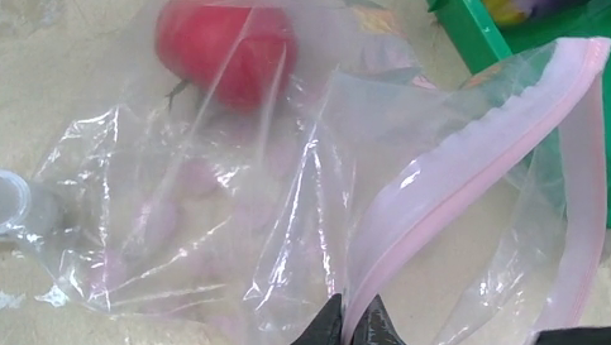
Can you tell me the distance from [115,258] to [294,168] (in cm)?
11.8

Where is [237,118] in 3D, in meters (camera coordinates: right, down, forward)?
(-0.040, -0.033, 0.347)

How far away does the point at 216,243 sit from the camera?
341 mm

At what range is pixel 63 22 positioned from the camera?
14.67 inches

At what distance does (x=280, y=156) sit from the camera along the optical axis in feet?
1.154

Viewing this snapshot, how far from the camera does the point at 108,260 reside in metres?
0.339

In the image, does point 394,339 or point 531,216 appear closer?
point 394,339

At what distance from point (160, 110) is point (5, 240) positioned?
0.116m

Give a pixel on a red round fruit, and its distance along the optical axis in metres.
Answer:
(220, 41), 0.300 metres

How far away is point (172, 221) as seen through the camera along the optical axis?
343mm

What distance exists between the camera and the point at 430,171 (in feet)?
0.409

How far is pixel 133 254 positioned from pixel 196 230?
0.039 meters

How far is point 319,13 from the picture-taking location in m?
0.371

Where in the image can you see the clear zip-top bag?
[208, 191]

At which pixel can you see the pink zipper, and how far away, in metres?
(473,148), 0.128 metres

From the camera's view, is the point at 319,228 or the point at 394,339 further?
the point at 319,228

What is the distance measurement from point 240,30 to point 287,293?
154 millimetres

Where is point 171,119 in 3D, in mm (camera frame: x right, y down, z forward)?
(-82, -33, 360)

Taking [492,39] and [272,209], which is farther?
[272,209]

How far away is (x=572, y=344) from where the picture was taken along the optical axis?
0.087 meters
